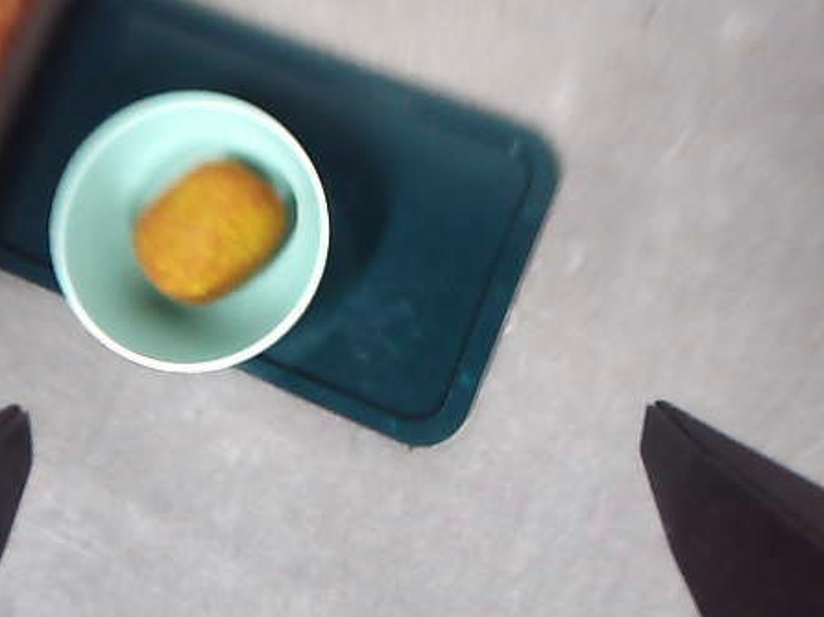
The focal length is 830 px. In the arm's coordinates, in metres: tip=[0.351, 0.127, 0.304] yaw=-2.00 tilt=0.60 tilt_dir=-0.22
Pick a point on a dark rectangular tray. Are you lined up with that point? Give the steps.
Dark rectangular tray: at (449, 233)
Going straight down, the gripper lands at: (416, 417)
Gap right in the picture ≈ 0.017 m
Gap up in the picture ≈ 0.087 m
Picture right, in the arm's axes = (cos(yaw), sin(yaw)) = (cos(-2.00), sin(-2.00)) = (-0.416, -0.909)
Picture up, in the arm's axes = (-sin(yaw), cos(yaw)) = (0.909, -0.416)
Move = gap right × picture right + gap up × picture up = 0.017 × (-0.416, -0.909) + 0.087 × (0.909, -0.416) = (0.072, -0.052) m
New position = tip + move = (0.351, 0.127) + (0.072, -0.052) = (0.423, 0.075) m
Length of the move = √(0.072² + (-0.052)²) = 0.089 m
Lined up (within 0.02 m)? 0.089 ≥ 0.02, so no
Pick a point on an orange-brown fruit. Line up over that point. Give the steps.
Orange-brown fruit: at (211, 228)
Going straight down, the gripper lands at: (416, 417)
Gap right in the picture ≈ -0.088 m
Gap up in the picture ≈ 0.081 m
Picture right, in the arm's axes = (cos(yaw), sin(yaw)) = (cos(-2.00), sin(-2.00)) = (-0.416, -0.909)
Picture up, in the arm's axes = (-sin(yaw), cos(yaw)) = (0.909, -0.416)
Move = gap right × picture right + gap up × picture up = -0.088 × (-0.416, -0.909) + 0.081 × (0.909, -0.416) = (0.110, 0.046) m
New position = tip + move = (0.351, 0.127) + (0.110, 0.046) = (0.461, 0.173) m
Length of the move = √(0.110² + 0.046²) = 0.119 m
Lined up before the move (within 0.02 m)? 0.119 ≥ 0.02, so no
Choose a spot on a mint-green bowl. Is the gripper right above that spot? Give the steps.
Mint-green bowl: at (95, 274)
Going straight down, the gripper lands at: (416, 417)
Gap right in the picture ≈ -0.142 m
Gap up in the picture ≈ 0.062 m
Picture right, in the arm's axes = (cos(yaw), sin(yaw)) = (cos(-2.00), sin(-2.00)) = (-0.416, -0.909)
Picture up, in the arm's axes = (-sin(yaw), cos(yaw)) = (0.909, -0.416)
Move = gap right × picture right + gap up × picture up = -0.142 × (-0.416, -0.909) + 0.062 × (0.909, -0.416) = (0.115, 0.103) m
New position = tip + move = (0.351, 0.127) + (0.115, 0.103) = (0.466, 0.230) m
Length of the move = √(0.115² + 0.103²) = 0.154 m
Lined up (within 0.02 m)? 0.154 ≥ 0.02, so no
